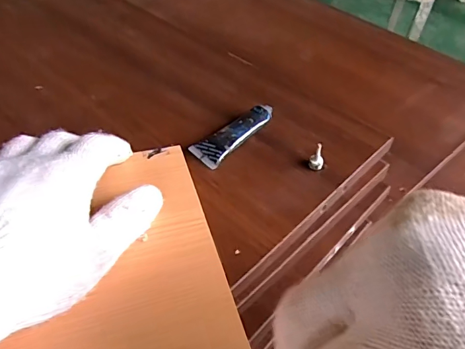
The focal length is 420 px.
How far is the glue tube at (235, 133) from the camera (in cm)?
38.1
